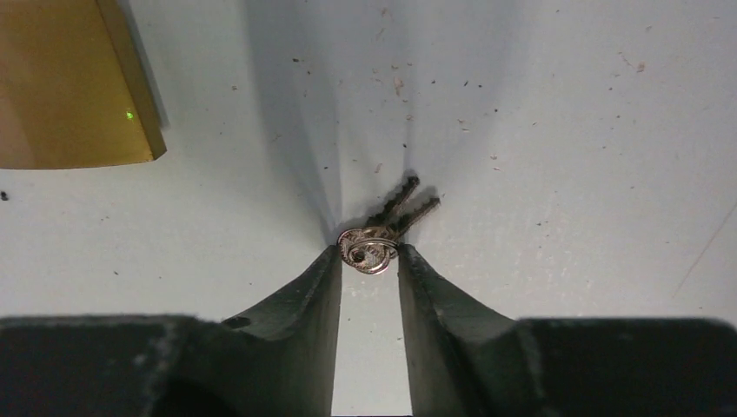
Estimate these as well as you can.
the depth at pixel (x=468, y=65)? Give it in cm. About 11.3 centimetres from the camera.
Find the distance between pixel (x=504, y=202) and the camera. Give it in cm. About 13.9 centimetres from the camera.
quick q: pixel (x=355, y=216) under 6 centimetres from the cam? no
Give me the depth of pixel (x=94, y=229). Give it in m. Around 0.144 metres.
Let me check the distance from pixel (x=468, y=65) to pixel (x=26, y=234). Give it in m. Just about 0.176 metres.
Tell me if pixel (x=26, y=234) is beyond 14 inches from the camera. no
